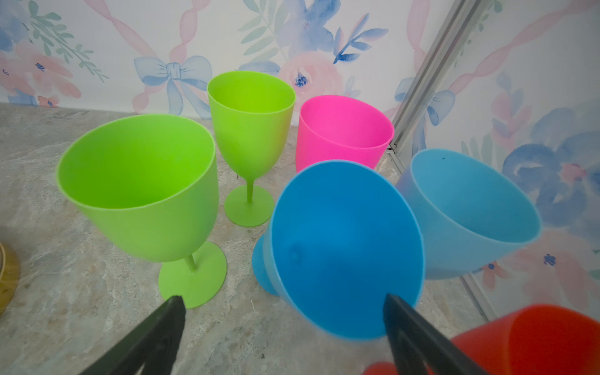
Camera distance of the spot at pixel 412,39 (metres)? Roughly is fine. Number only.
0.40
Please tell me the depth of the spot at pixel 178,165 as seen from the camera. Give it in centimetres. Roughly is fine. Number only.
17
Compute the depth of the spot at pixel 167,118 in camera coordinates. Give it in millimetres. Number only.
157
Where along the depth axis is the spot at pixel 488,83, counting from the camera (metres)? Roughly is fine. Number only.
0.33
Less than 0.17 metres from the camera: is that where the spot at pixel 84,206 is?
Yes
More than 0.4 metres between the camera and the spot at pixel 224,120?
No
